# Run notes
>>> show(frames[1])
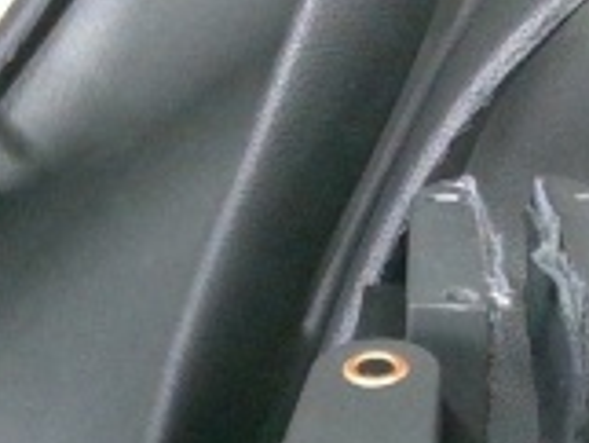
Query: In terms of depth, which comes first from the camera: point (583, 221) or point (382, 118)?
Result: point (583, 221)
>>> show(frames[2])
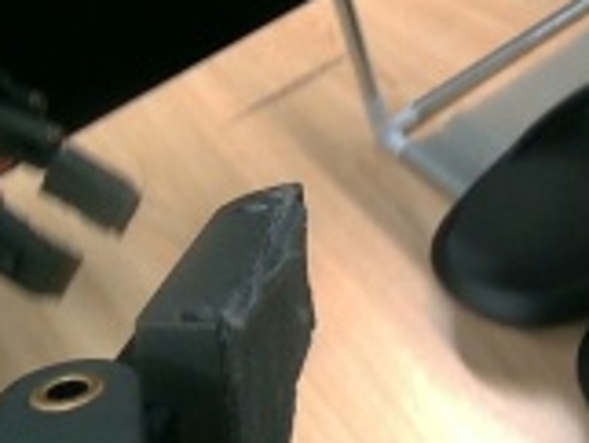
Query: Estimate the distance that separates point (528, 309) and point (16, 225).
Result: 0.192 meters
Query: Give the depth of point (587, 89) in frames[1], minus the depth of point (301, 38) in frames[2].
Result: -0.390 meters
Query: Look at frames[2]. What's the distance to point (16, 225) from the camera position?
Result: 0.302 meters
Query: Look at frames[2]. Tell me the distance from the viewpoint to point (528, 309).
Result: 0.307 meters
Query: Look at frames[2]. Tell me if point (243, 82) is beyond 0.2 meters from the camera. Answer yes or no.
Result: yes
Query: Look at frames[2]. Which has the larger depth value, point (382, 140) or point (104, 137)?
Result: point (104, 137)
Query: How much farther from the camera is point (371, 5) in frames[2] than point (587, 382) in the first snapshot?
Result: 0.470 meters
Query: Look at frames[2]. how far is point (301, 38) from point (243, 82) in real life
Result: 0.053 meters
